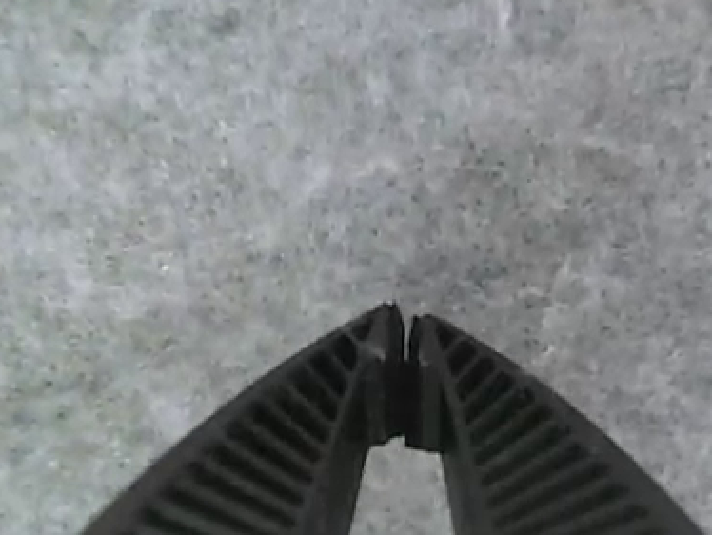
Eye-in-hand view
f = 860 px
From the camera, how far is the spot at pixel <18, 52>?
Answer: ~5.9in
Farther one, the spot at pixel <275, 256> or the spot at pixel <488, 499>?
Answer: The spot at pixel <275, 256>
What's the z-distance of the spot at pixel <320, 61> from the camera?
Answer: ~5.8in
